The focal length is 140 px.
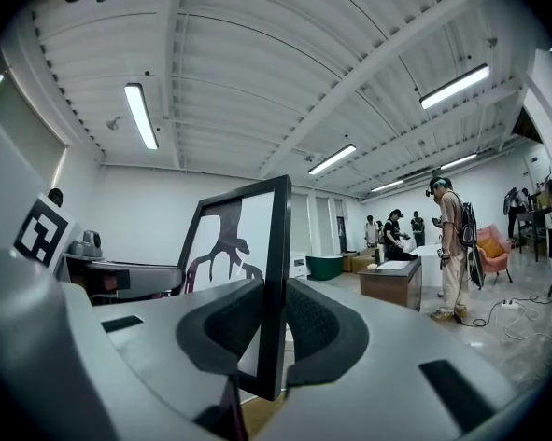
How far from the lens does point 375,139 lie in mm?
2141

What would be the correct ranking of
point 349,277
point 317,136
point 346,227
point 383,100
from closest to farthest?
1. point 383,100
2. point 317,136
3. point 349,277
4. point 346,227

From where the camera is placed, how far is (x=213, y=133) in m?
1.95

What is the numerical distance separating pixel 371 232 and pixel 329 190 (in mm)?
1830

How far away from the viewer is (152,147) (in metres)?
1.55

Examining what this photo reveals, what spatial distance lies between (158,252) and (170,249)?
0.26 metres

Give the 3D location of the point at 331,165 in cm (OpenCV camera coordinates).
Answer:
(135.9, -134.2, 318.3)

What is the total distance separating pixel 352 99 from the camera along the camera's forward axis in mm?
1354

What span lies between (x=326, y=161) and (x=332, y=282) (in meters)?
2.68

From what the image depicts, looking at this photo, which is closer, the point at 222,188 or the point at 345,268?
the point at 222,188

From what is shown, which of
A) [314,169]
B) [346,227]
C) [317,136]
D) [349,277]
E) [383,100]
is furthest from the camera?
[346,227]

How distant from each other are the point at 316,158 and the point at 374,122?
1.18 metres

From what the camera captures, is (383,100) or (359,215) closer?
(383,100)

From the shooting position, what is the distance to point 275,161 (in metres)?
2.67

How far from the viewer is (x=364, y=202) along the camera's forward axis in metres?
4.57

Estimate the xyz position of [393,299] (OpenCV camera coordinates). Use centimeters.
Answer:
(99.6, 69.5, 92.1)

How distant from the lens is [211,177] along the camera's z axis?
301.8 cm

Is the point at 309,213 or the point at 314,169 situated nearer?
the point at 314,169

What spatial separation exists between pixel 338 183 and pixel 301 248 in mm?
2358

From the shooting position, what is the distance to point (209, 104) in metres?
1.39

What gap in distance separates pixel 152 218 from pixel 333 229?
4.92 meters

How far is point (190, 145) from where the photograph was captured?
7.080 ft

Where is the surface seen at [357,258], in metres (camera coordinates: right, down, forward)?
(2.132, 1.033, 3.391)
